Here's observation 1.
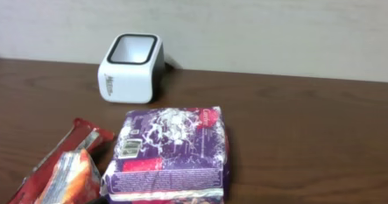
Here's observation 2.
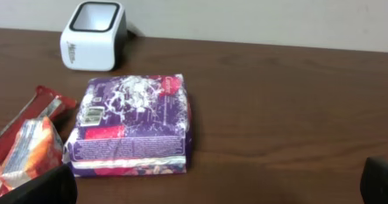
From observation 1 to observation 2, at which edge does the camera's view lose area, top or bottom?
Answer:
Top.
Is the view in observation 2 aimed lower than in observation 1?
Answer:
Yes.
